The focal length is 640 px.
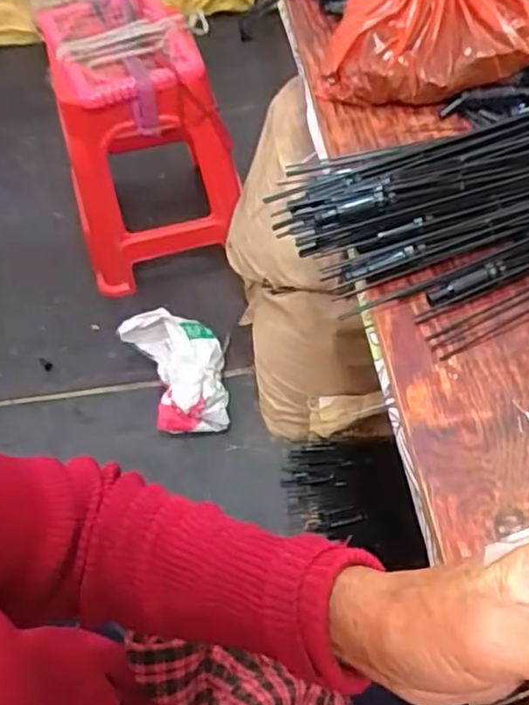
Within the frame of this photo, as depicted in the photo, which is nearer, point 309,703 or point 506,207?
point 309,703

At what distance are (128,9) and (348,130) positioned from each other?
89.1 centimetres

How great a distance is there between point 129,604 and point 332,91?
2.046 feet

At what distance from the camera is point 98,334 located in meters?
1.542

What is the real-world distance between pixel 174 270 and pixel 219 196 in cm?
24.3

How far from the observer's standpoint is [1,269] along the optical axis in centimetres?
171.4

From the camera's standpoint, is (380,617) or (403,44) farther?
(403,44)

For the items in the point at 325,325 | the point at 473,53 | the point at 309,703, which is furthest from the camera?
the point at 325,325

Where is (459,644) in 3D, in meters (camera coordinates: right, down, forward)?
(0.068, 0.102, 0.213)

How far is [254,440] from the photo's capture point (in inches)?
55.36

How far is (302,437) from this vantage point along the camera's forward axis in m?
1.331

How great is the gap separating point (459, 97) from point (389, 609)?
652 mm

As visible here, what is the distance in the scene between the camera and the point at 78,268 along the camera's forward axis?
169.2 centimetres

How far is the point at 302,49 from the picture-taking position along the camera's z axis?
0.863 meters

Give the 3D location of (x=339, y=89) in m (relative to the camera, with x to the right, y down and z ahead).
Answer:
(0.091, -0.303, 0.765)

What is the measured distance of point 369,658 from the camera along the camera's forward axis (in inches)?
10.06

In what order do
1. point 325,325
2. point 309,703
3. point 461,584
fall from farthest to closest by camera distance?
point 325,325
point 309,703
point 461,584

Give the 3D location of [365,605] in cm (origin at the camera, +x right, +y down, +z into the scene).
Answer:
(4.3, 10.6, 25.8)

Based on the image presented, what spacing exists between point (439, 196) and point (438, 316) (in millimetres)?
127

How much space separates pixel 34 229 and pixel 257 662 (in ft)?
4.883

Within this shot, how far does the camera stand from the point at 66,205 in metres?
1.842

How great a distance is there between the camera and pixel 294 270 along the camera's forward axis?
1108mm

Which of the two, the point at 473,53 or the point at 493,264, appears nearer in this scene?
the point at 493,264
